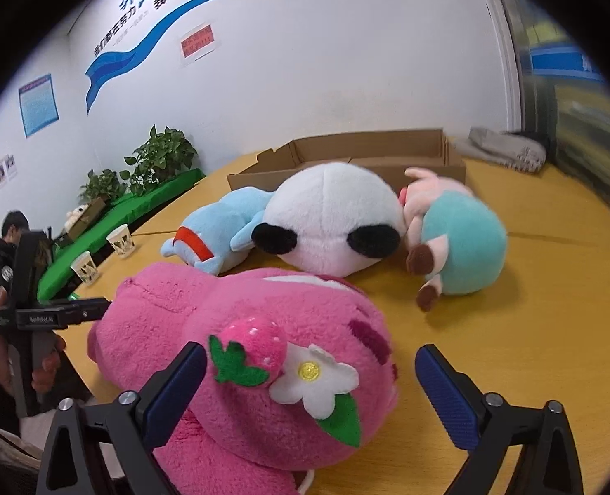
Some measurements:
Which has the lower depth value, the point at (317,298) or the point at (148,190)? The point at (317,298)
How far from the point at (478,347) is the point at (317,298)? 16.1 centimeters
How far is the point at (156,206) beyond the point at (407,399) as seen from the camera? 99.3 centimeters
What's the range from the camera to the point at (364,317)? 12.8 centimeters
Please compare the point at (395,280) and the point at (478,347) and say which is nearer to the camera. The point at (478,347)
